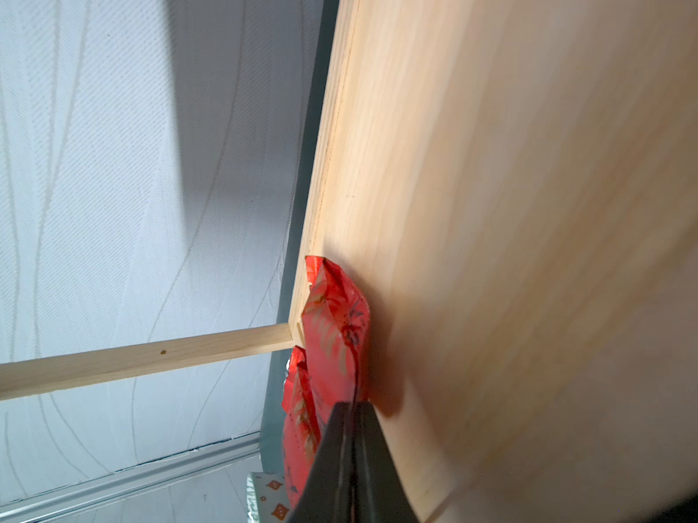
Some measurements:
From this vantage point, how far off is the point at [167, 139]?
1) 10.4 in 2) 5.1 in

1)

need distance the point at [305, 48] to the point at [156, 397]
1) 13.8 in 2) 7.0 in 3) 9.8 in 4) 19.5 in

4)

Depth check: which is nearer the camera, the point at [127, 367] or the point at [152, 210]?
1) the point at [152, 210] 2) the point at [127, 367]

2)

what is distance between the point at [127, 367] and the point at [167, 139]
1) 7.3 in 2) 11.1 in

1)

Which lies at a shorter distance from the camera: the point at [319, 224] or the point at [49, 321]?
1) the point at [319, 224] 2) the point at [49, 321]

1)

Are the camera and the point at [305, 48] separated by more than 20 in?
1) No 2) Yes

1)

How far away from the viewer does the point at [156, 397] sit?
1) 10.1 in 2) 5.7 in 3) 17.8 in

3)

